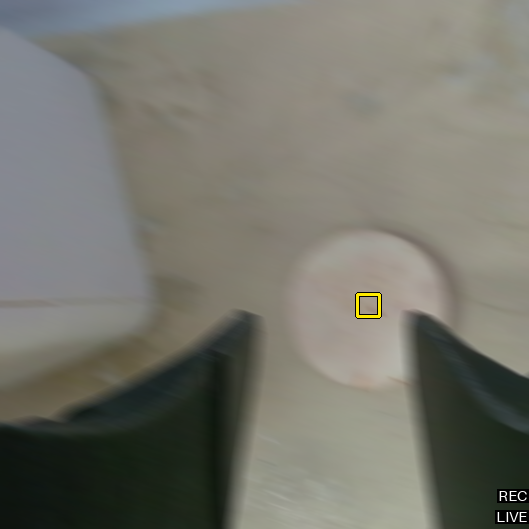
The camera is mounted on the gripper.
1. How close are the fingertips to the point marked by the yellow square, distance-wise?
Approximately 11.0 cm.
